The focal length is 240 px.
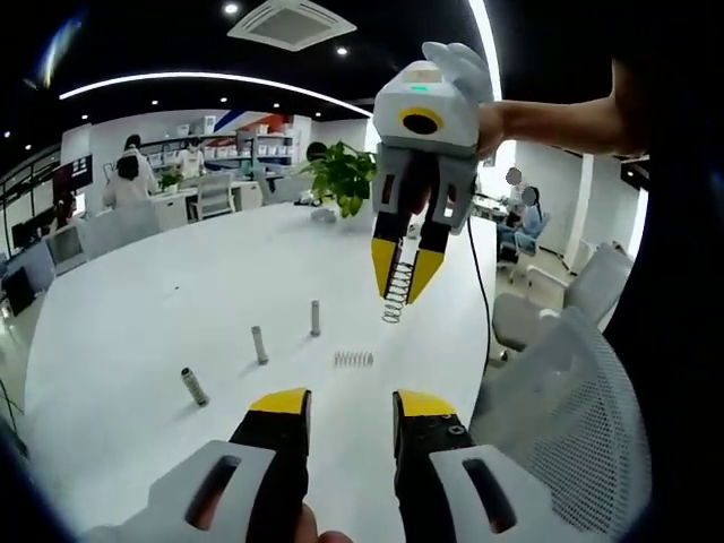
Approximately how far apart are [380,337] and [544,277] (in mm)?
1223

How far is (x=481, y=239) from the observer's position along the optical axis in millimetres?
1025

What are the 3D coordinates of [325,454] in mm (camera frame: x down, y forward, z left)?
(173, 194, 31)

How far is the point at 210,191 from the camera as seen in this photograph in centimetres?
240.6

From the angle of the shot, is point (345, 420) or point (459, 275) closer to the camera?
point (345, 420)

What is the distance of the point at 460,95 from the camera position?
104mm

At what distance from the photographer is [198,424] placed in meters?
0.19

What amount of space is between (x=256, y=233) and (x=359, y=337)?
2.056 ft

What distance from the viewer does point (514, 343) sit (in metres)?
0.79

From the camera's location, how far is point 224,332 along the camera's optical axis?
33.7 cm

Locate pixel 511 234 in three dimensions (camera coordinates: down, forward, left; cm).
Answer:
(-61.1, 258.1, -202.1)

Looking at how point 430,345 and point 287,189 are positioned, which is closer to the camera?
point 430,345

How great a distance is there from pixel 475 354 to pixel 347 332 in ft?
0.70

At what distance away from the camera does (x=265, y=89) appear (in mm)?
3846

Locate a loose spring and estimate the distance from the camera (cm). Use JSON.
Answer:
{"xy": [353, 358], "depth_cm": 32.5}

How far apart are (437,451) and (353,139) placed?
22.740ft

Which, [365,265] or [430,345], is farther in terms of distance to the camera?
[365,265]

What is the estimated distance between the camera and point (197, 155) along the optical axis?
3.18 meters
